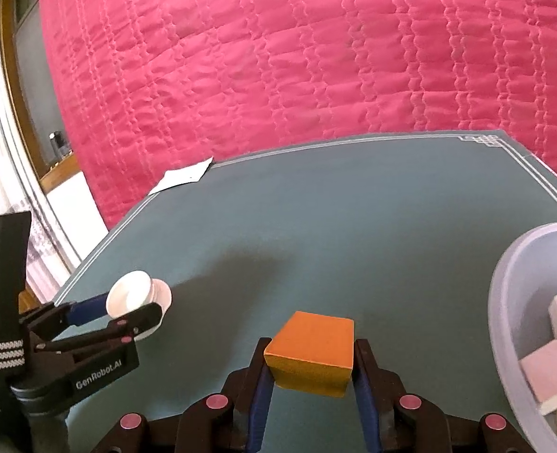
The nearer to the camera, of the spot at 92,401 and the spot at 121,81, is the spot at 92,401.
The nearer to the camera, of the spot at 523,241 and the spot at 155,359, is the spot at 523,241.
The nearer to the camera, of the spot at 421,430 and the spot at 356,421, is the spot at 421,430.
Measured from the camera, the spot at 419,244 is 23.9 cm away.
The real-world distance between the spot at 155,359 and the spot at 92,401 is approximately 7.9 cm.
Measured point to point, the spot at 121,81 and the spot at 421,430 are 89.9 cm apart.
